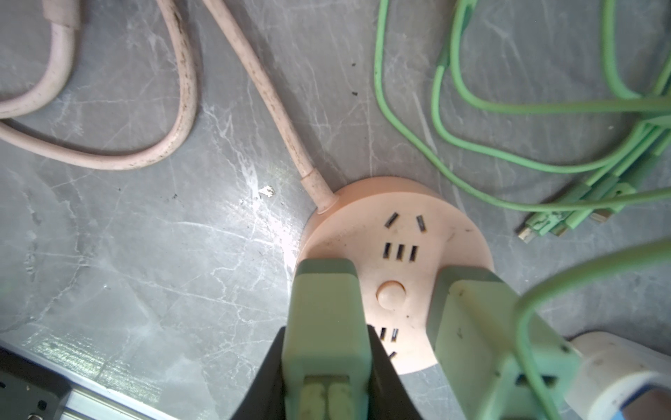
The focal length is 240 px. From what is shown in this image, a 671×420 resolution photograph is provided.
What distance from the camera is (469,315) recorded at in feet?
0.289

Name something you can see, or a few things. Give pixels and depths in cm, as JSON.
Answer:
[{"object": "round pink power strip", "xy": [396, 225], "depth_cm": 10.5}]

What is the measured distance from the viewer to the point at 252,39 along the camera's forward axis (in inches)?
4.40

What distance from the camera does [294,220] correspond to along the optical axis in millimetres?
138

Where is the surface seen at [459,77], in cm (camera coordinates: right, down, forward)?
(5.9, -5.3, 10.5)

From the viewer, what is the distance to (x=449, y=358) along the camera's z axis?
0.098m

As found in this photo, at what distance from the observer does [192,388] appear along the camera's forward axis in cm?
17.9

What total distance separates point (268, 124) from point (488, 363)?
12.9cm

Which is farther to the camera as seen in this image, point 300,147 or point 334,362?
point 300,147

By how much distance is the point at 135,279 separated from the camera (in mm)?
152

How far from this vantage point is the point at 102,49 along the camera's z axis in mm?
114

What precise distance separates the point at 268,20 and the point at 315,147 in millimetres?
58

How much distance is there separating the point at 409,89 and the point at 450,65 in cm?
1.9

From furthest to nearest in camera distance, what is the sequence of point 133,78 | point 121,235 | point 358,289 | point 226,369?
point 226,369, point 121,235, point 133,78, point 358,289

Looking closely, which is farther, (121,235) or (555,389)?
(121,235)

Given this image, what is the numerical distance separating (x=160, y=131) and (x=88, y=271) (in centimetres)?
10.3

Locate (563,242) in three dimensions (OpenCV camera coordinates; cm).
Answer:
(14.0, 2.1, 13.9)

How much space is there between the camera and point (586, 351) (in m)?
0.150
